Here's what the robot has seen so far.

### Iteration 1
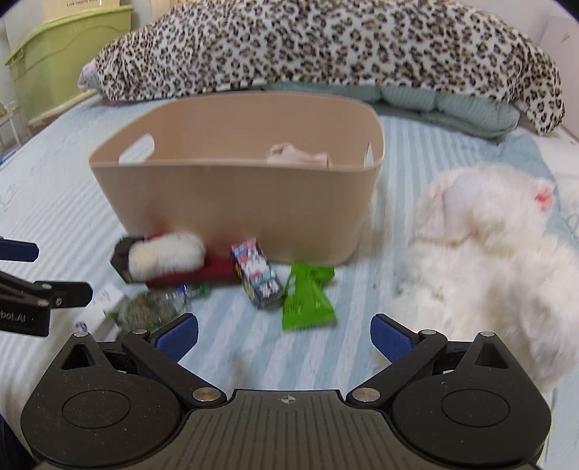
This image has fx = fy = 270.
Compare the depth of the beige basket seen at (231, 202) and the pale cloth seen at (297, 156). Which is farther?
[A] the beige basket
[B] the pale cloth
B

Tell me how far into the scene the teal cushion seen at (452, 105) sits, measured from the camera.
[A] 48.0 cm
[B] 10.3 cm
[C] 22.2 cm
A


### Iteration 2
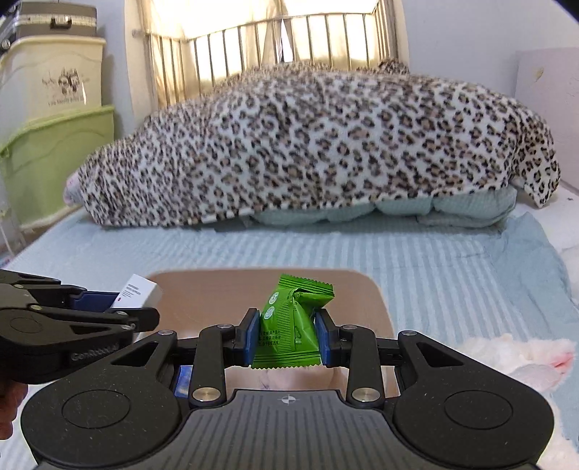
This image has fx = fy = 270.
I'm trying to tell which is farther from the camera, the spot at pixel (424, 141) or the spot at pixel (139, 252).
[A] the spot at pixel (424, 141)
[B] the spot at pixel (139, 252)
B

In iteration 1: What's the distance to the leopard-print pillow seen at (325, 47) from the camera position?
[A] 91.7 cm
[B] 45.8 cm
B

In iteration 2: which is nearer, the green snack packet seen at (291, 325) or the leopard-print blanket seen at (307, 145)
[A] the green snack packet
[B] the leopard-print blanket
A

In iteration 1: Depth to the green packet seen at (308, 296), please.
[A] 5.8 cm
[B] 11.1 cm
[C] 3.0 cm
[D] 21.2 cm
D

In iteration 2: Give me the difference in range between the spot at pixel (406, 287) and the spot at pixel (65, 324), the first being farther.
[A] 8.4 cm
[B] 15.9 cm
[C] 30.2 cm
C

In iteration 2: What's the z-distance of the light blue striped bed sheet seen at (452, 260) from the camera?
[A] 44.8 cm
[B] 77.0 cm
A

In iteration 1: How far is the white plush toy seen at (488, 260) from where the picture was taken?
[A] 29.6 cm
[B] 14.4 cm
B

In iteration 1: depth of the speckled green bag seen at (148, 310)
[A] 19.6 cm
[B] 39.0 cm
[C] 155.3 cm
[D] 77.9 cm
A

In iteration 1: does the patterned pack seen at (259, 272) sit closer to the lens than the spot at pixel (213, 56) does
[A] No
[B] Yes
B

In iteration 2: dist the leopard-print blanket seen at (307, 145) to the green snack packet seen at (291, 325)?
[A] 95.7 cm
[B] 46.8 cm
B

